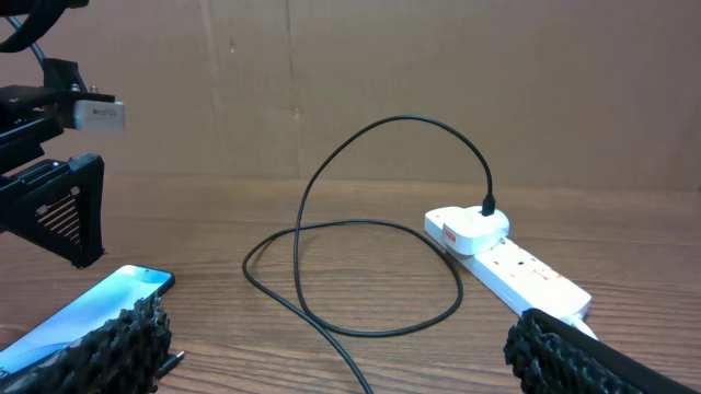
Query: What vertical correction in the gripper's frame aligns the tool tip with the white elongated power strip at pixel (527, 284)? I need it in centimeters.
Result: The gripper should go 14.3 cm down.
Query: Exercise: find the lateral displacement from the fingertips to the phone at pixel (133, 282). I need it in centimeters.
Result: My estimate is 23.3 cm to the left.
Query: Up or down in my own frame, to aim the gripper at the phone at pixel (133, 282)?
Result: You'd move down.
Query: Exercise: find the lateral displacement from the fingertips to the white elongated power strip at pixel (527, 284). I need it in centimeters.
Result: My estimate is 16.9 cm to the right.
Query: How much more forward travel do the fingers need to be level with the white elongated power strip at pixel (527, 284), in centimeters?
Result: 19.9 cm along the approach axis.
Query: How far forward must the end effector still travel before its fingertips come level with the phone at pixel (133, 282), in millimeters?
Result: Approximately 235 mm.
